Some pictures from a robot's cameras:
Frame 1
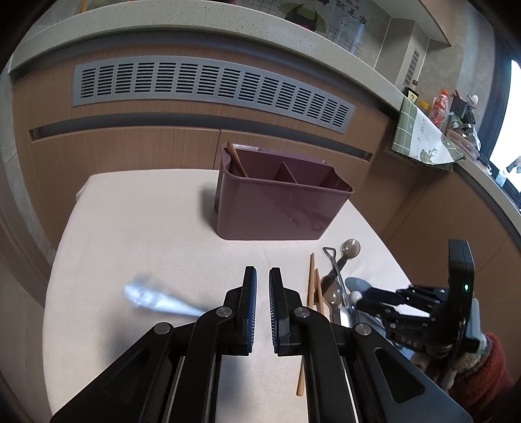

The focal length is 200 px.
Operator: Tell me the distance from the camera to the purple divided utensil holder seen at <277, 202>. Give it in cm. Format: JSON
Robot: {"answer_cm": 24.7}
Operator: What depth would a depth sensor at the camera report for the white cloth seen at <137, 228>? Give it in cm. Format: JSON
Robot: {"answer_cm": 24.4}
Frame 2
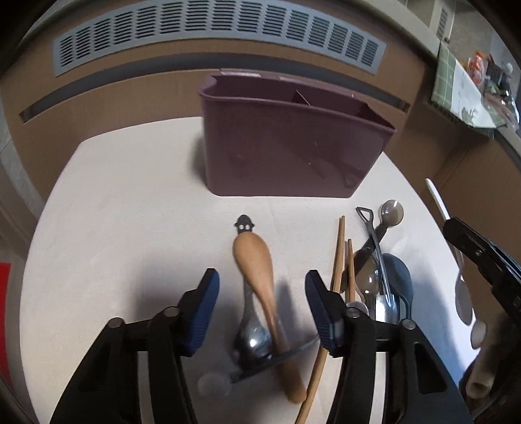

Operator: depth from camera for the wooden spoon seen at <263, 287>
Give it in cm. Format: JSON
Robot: {"answer_cm": 14.4}
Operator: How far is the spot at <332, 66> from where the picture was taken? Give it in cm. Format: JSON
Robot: {"answer_cm": 25.9}
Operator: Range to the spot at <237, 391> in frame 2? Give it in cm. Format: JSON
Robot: {"answer_cm": 9.9}
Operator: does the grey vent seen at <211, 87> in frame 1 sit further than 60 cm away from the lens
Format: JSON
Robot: {"answer": false}
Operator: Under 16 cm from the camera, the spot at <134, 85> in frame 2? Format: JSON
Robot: {"answer": false}
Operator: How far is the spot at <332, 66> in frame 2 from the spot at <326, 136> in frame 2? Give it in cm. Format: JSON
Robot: {"answer_cm": 23.6}
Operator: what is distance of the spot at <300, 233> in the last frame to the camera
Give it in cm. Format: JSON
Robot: {"answer_cm": 18.9}
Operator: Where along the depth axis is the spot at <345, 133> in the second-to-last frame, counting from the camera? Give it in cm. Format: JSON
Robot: {"answer_cm": 43.8}
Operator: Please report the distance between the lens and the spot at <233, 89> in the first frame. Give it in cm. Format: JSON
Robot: {"answer_cm": 29.9}
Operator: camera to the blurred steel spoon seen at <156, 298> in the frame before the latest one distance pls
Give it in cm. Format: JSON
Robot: {"answer_cm": 18.6}
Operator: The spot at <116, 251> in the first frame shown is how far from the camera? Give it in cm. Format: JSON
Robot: {"answer_cm": 20.6}
